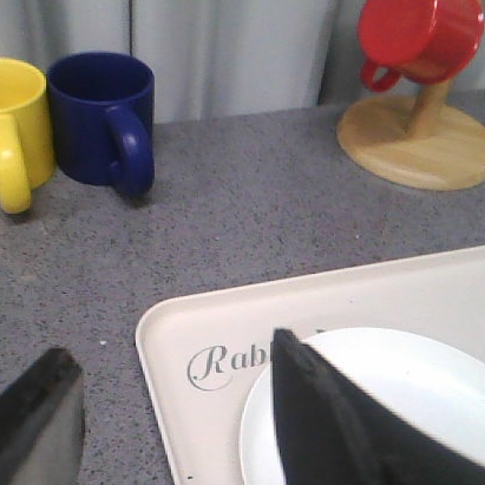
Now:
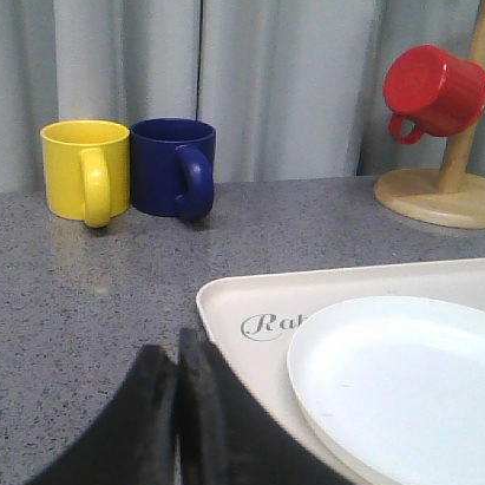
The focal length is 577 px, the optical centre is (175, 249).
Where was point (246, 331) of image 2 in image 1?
[193, 375]
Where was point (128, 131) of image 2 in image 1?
[44, 81]
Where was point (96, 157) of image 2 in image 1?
[4, 130]
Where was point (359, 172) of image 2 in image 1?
[321, 99]
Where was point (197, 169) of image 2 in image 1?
[132, 140]
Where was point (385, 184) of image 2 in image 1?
[350, 125]
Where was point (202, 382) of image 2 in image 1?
on the gripper
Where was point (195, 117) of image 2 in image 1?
[128, 46]
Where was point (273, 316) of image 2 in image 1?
[223, 350]
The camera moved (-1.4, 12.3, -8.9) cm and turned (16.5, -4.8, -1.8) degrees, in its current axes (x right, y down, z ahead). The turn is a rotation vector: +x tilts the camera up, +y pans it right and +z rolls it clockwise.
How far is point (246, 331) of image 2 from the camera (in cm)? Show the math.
Same point in image 1: (193, 375)
Lens distortion: small
Corrected for the turn = (193, 375) rotated by (-16.5, 4.8, 1.8) degrees = (240, 569)
Parallax in y = 569 - 331 = 238 px
Pixels from centre = 569 - 249 = 320 px
Depth = (focal length * move down - pixels from centre * move ahead) / parallax = (577 * 12.3 - 320 * (-8.9)) / 238 = (7097.1 - (-2848)) / 238 = 9945.1 / 238 = 41.8 cm
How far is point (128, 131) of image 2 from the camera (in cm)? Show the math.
Same point in image 1: (44, 81)
Lens distortion: small
Corrected for the turn = (44, 81) rotated by (-16.5, 4.8, 1.8) degrees = (101, 250)
Parallax in y = 250 - 131 = 119 px
Pixels from centre = 250 - 249 = 1 px
Depth = (focal length * move down - pixels from centre * move ahead) / parallax = (577 * 12.3 - 1 * (-8.9)) / 119 = (7097.1 - (-8.9)) / 119 = 7106 / 119 = 59.7 cm
